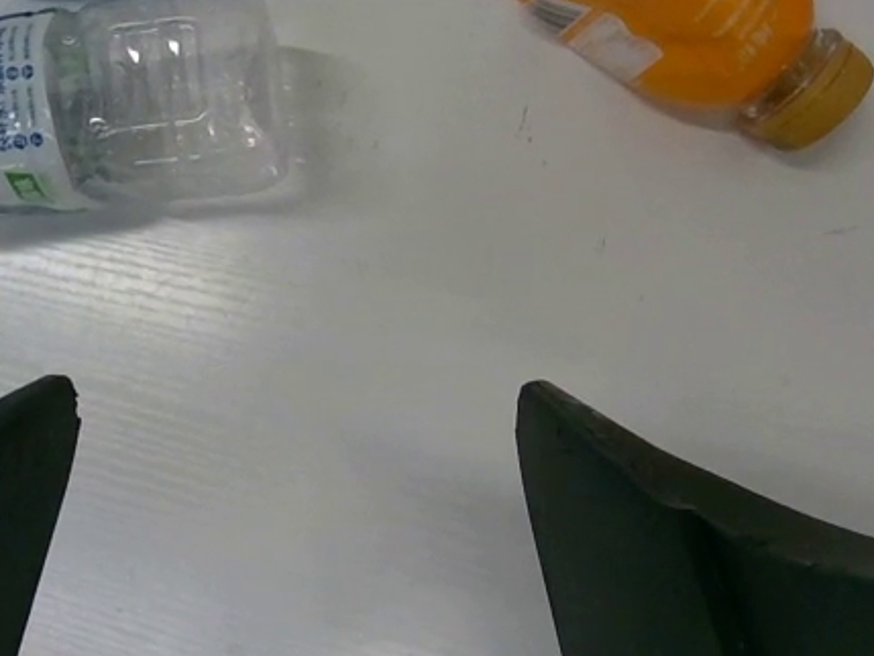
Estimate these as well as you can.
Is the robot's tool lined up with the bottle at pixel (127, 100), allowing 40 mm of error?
no

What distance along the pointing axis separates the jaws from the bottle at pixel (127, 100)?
137 mm

